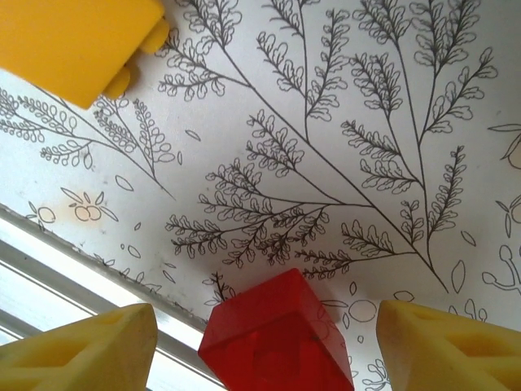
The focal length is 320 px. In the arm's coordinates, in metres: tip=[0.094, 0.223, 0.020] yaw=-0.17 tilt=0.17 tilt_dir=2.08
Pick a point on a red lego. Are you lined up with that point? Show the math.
Red lego: at (277, 337)
Going straight down, the gripper lands at: (266, 316)
Gap right in the picture ≈ 0.003 m
Gap up in the picture ≈ 0.001 m
Picture right, in the arm's axes = (cos(yaw), sin(yaw)) = (cos(-0.17), sin(-0.17)) = (0.986, -0.169)
Picture up, in the arm's axes = (-sin(yaw), cos(yaw)) = (0.169, 0.986)
Move = gap right × picture right + gap up × picture up = 0.003 × (0.986, -0.169) + 0.001 × (0.169, 0.986) = (0.003, 0.000) m
Target = tip + move = (0.094, 0.223) + (0.003, 0.000) = (0.097, 0.223) m
Length of the move = √(0.003² + 0.000²) = 0.003 m
Lined up (within 0.02 m)? 0.003 < 0.02, so yes
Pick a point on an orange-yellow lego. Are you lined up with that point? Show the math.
Orange-yellow lego: at (77, 45)
Going straight down, the gripper lands at: (266, 316)
Gap right in the picture ≈ -0.039 m
Gap up in the picture ≈ 0.072 m
Picture right, in the arm's axes = (cos(yaw), sin(yaw)) = (cos(-0.17), sin(-0.17)) = (0.986, -0.169)
Picture up, in the arm's axes = (-sin(yaw), cos(yaw)) = (0.169, 0.986)
Move = gap right × picture right + gap up × picture up = -0.039 × (0.986, -0.169) + 0.072 × (0.169, 0.986) = (-0.026, 0.078) m
Target = tip + move = (0.094, 0.223) + (-0.026, 0.078) = (0.068, 0.301) m
Length of the move = √((-0.026)² + 0.078²) = 0.082 m
Lined up (within 0.02 m)? 0.082 ≥ 0.02, so no
